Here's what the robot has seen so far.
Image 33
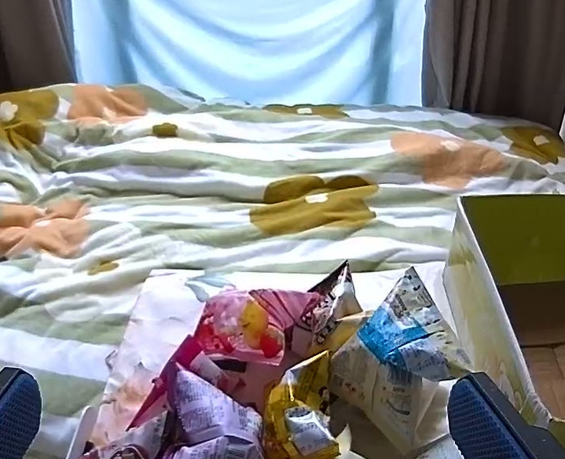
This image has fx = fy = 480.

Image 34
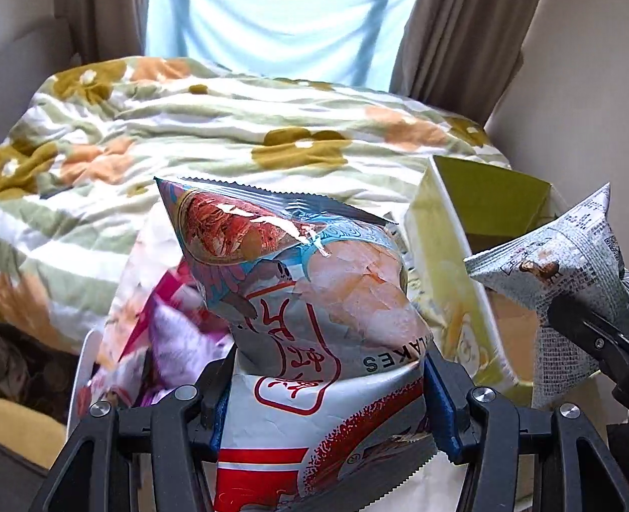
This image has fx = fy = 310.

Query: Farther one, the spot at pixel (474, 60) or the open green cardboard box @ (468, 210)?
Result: the spot at pixel (474, 60)
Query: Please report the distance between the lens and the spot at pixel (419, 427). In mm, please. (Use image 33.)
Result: 372 millimeters
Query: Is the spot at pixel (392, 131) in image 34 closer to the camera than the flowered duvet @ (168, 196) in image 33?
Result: yes
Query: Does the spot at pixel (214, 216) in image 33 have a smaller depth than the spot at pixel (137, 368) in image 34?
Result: no
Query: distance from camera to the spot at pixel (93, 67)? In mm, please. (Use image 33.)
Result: 1498 millimeters
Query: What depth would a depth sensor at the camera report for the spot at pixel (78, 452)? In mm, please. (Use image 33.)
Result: 371 millimeters
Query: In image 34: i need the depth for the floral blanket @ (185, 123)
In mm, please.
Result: 820 millimeters
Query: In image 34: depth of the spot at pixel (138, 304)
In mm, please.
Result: 308 millimeters
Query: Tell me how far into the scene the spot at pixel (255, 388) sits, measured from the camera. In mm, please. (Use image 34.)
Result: 84 millimeters
